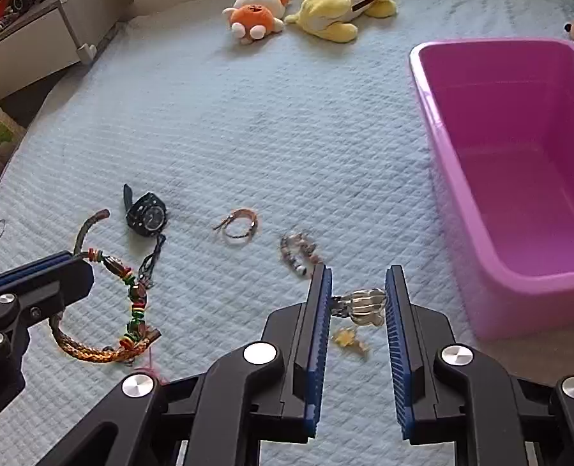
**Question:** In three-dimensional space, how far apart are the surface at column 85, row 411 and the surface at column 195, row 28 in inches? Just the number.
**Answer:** 39.5

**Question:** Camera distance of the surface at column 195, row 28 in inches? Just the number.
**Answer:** 40.0

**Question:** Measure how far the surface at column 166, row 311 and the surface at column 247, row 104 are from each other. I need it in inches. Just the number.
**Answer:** 16.8

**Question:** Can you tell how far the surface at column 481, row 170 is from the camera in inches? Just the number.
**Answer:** 20.6

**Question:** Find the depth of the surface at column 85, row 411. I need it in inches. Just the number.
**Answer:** 17.7

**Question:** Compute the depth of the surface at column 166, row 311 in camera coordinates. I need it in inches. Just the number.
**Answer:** 20.1

